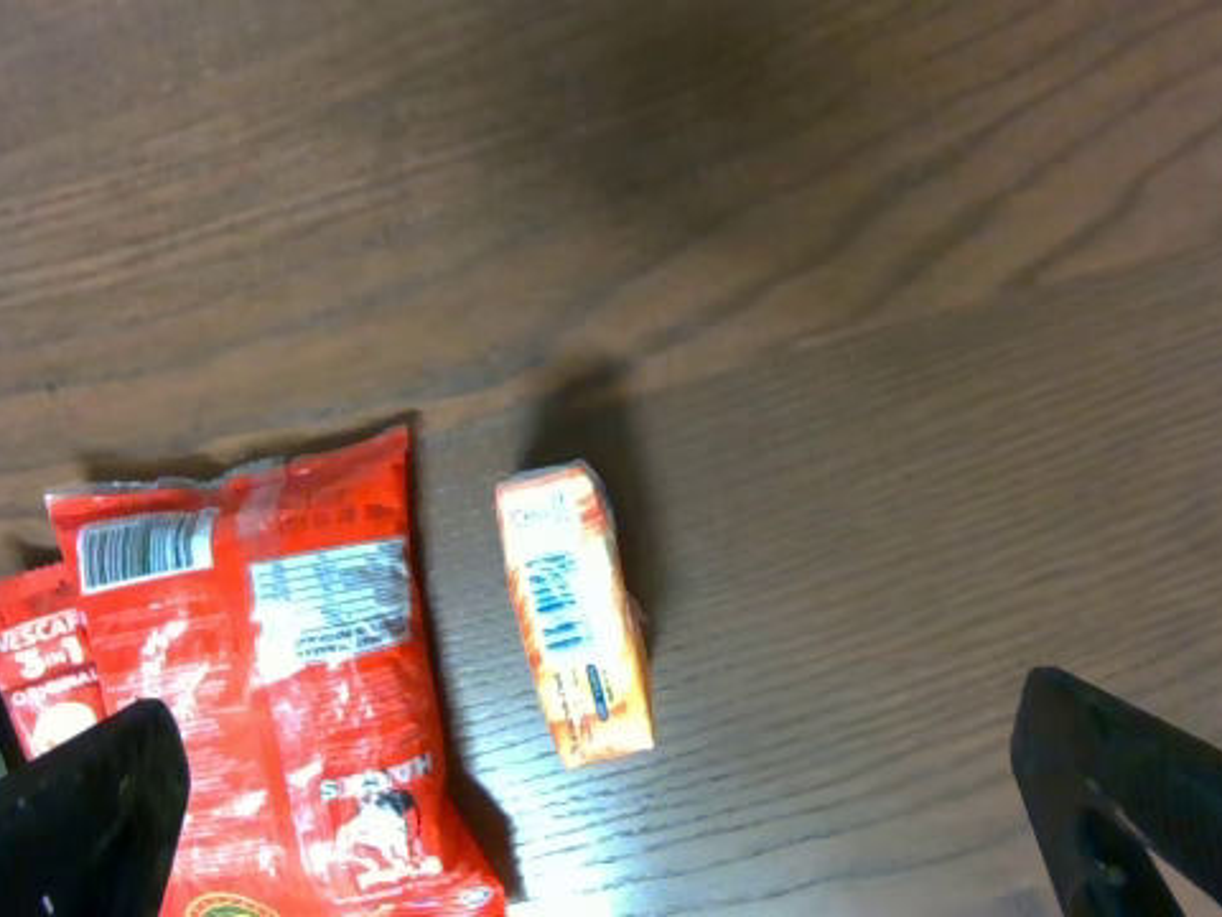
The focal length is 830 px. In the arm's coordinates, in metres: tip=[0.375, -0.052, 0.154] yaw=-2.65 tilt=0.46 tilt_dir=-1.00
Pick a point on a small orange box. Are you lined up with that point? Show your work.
Small orange box: pixel (566, 584)
Going straight down, the gripper lands at: (596, 607)
Error right in the picture ≈ -0.008 m
Error up in the picture ≈ 0.006 m
Picture right, in the arm's axes = (cos(yaw), sin(yaw)) = (cos(-2.65), sin(-2.65)) = (-0.882, -0.472)
Picture up, in the arm's axes = (-sin(yaw), cos(yaw)) = (0.472, -0.882)
Move = error right × picture right + error up × picture up = -0.008 × (-0.882, -0.472) + 0.006 × (0.472, -0.882) = (0.010, -0.002) m
Target = tip + move = (0.375, -0.052) + (0.010, -0.002) = (0.385, -0.054) m
Length of the move = √(0.010² + (-0.002)²) = 0.010 m
Lined up (within 0.02 m)? 0.010 < 0.02, so yes
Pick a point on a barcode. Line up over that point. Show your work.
Barcode: pixel (154, 546)
Going straight down, the gripper lands at: (596, 607)
Error right in the picture ≈ -0.128 m
Error up in the picture ≈ 0.012 m
Picture right, in the arm's axes = (cos(yaw), sin(yaw)) = (cos(-2.65), sin(-2.65)) = (-0.882, -0.472)
Picture up, in the arm's axes = (-sin(yaw), cos(yaw)) = (0.472, -0.882)
Move = error right × picture right + error up × picture up = -0.128 × (-0.882, -0.472) + 0.012 × (0.472, -0.882) = (0.119, 0.050) m
Target = tip + move = (0.375, -0.052) + (0.119, 0.050) = (0.494, -0.002) m
Length of the move = √(0.119² + 0.050²) = 0.129 m
Lined up before the move (within 0.02 m)? 0.129 ≥ 0.02, so no
